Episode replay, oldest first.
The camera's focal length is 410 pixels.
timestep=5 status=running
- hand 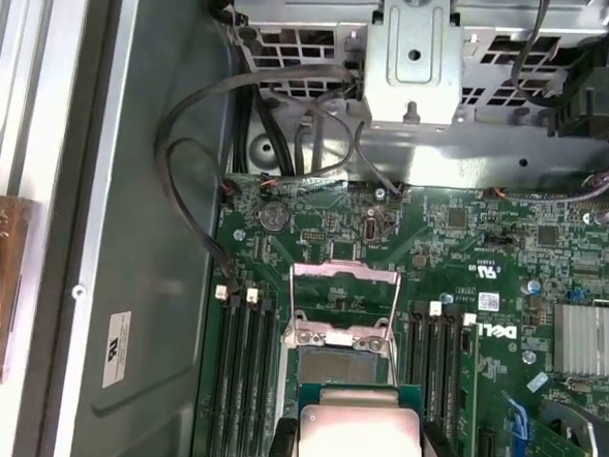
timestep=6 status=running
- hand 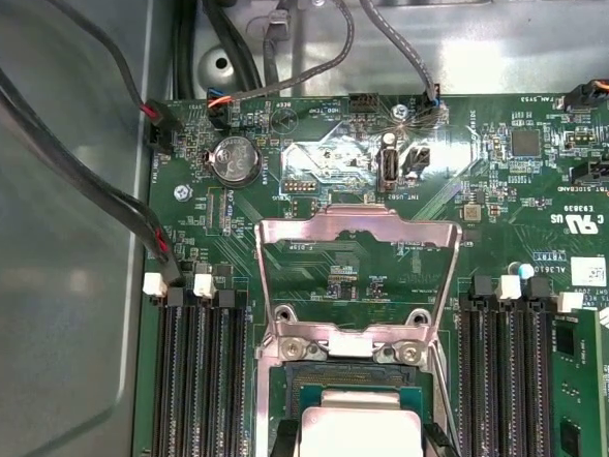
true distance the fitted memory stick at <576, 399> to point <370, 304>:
77 mm
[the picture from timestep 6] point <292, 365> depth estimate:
165 mm
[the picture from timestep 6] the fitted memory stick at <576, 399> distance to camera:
138 mm
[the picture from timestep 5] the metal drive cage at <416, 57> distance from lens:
211 mm
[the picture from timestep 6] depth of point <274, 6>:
207 mm
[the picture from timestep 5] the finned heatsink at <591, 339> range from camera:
247 mm
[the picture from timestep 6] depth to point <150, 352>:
172 mm
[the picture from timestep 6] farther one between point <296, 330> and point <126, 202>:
point <296, 330>
